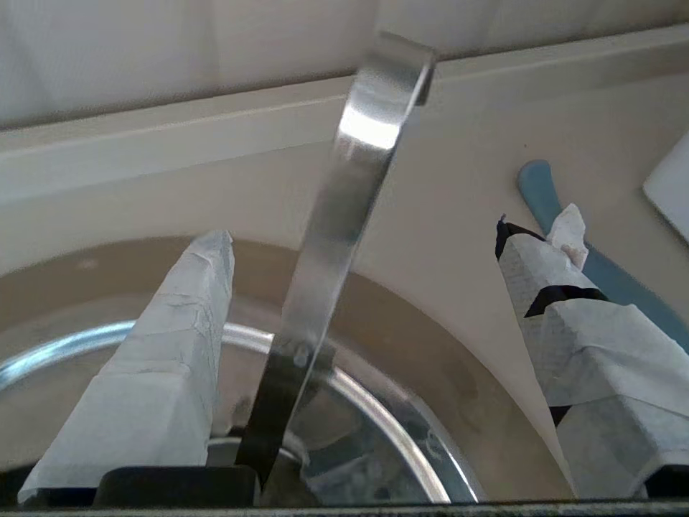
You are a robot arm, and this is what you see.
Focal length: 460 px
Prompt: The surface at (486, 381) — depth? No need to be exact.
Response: 20 cm

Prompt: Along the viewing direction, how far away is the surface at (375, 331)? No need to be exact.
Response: 20 cm

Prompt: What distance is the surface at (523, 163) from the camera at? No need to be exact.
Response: 26 cm

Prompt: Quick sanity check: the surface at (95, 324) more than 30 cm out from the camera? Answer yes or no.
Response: no

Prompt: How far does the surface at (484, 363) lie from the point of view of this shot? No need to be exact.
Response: 20 cm

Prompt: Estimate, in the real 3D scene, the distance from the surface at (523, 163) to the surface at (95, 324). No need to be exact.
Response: 23 cm

